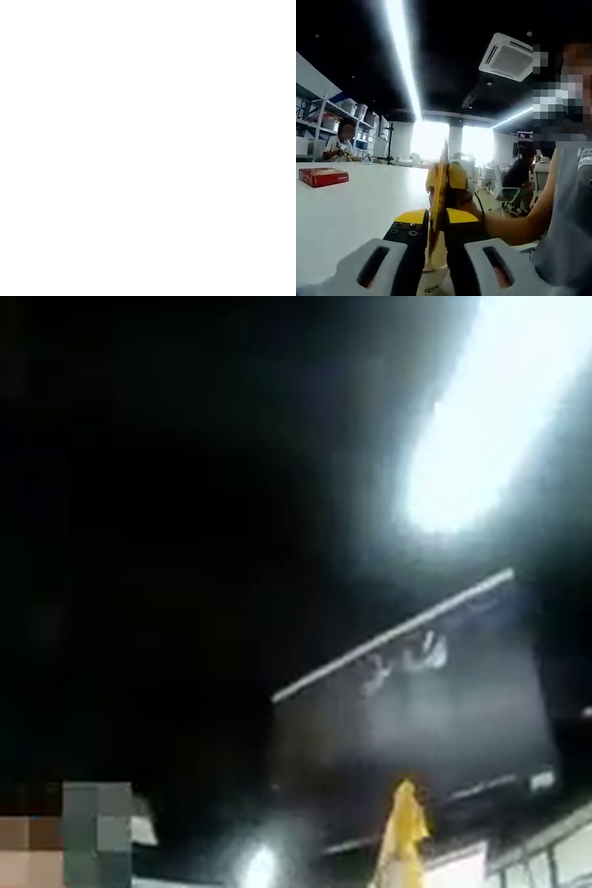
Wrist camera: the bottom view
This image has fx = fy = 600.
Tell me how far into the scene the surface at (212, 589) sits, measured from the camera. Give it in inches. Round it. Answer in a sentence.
The surface at (212, 589) sits 109 in from the camera.
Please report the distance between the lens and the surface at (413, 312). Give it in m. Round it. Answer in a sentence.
The distance from the camera to the surface at (413, 312) is 1.86 m.
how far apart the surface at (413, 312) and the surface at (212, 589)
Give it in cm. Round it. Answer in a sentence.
The real-world distance between the surface at (413, 312) and the surface at (212, 589) is approximately 150 cm.
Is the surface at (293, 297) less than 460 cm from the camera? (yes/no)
Yes.
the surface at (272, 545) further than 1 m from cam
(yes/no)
Yes.
